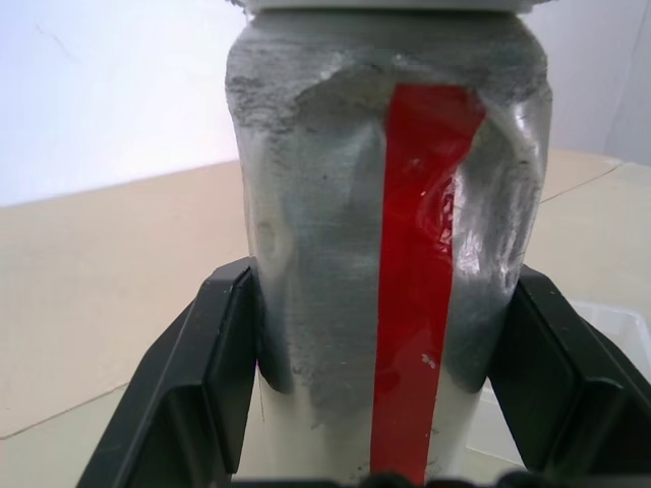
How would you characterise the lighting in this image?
The scene is brightly lit, with glossy reflections on the central object and a very bright background.
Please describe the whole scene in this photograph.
A silvery-grey, shiny-wrapped object with a vertical red strip is positioned between the two black fingers of a gripper, with a white part at its top. Behind it are pale beige surfaces and a white wall. A translucent, pale item is partly visible at the right.
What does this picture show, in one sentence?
The picture shows a black two-fingered gripper around a shiny silvery-grey object bearing a red vertical strip, against a pale background.
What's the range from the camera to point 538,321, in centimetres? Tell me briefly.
Roughly 6.9 centimetres.
